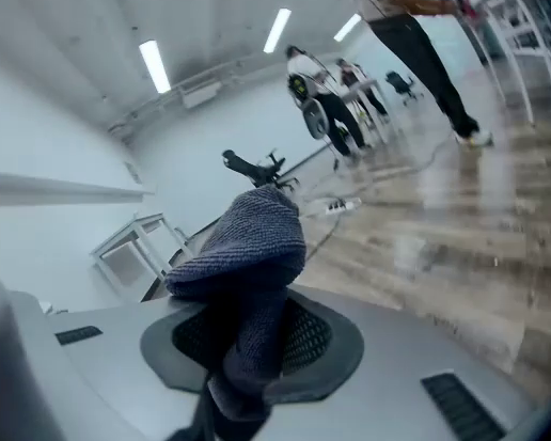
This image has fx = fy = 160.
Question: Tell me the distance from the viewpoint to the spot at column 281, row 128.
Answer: About 365.3 cm.

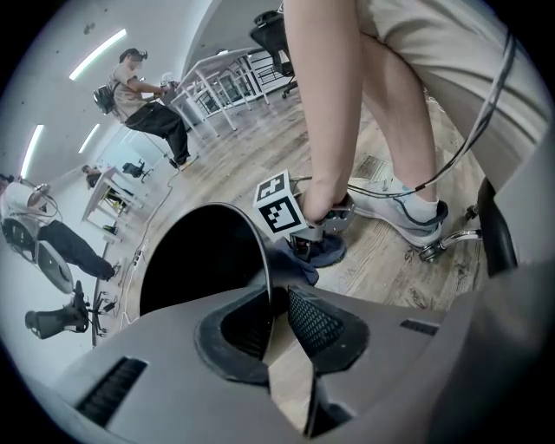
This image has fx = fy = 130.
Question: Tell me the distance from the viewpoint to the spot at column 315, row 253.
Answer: About 29.9 cm.

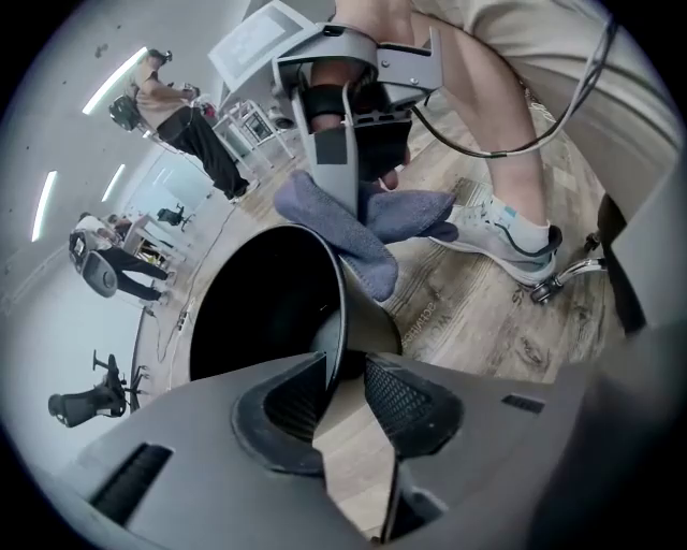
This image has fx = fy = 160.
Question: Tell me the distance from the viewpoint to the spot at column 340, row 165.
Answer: About 9.2 cm.

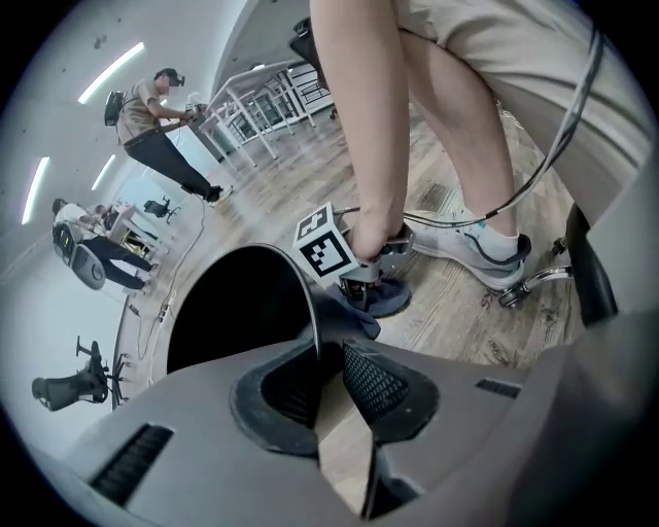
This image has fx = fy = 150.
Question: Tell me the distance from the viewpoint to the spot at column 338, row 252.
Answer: About 19.4 cm.

